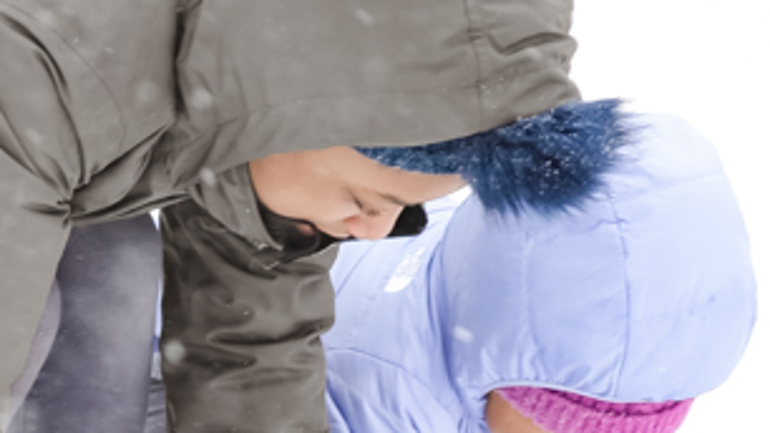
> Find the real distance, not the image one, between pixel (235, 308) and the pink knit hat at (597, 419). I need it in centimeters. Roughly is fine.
Just about 30cm.
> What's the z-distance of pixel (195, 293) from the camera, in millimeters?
Maybe 1723mm.
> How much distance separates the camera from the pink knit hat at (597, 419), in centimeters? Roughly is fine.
The camera is 177cm from the pink knit hat at (597, 419).
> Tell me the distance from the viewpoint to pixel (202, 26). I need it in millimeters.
Approximately 1419mm.
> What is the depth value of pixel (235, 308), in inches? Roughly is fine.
I'd estimate 67in.
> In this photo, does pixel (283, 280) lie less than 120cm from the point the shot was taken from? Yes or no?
no
